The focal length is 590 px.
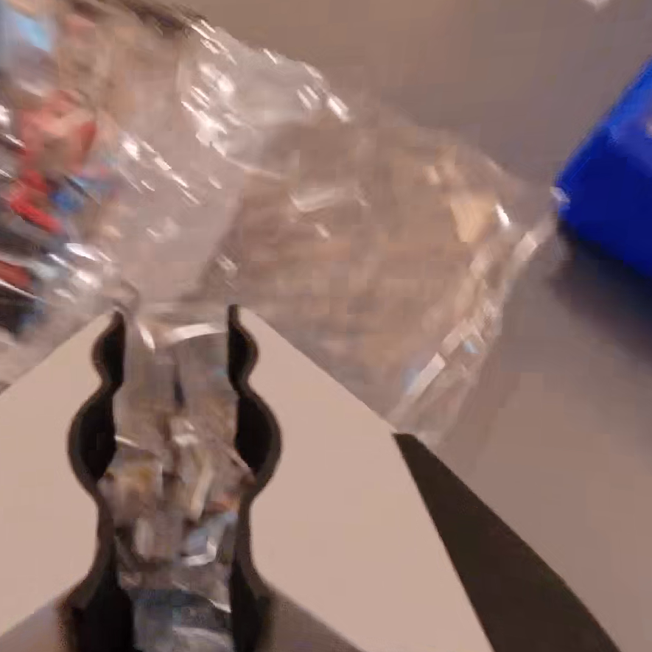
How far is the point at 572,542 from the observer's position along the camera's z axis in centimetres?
21.8

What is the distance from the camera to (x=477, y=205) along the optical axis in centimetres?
24.3

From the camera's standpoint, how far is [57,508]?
0.07 metres

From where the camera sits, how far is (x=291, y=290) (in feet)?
0.63

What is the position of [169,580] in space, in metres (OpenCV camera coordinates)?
(-0.047, 0.075, 0.163)

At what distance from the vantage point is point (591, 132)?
1.023ft

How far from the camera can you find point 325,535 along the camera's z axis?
0.08 m

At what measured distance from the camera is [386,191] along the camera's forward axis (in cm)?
23.1

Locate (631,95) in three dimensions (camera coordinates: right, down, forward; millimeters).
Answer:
(90, -71, 226)

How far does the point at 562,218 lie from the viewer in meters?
0.28

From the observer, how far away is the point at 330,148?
225 millimetres
